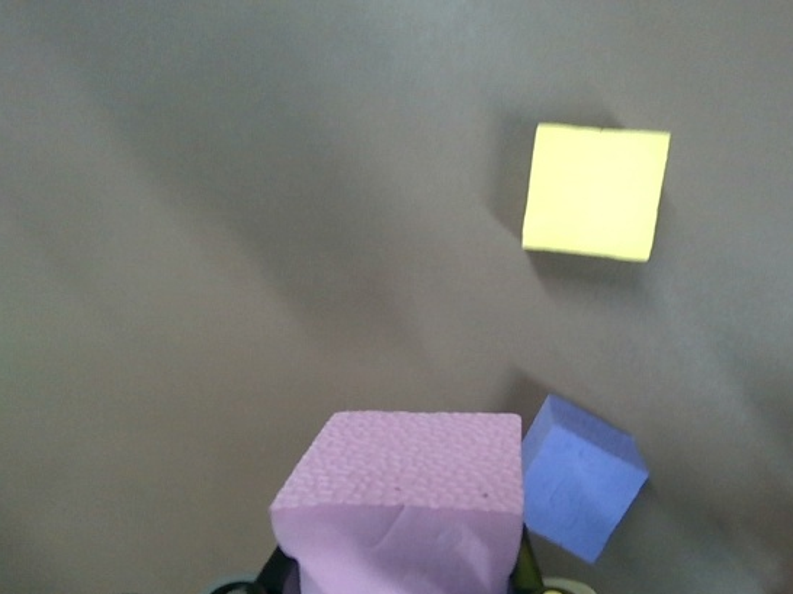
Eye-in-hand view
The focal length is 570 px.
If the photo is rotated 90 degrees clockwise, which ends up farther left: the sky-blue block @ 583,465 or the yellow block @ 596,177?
The sky-blue block
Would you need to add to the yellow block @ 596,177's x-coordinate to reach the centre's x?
No
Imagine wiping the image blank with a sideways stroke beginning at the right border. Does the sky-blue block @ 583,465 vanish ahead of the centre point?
Yes
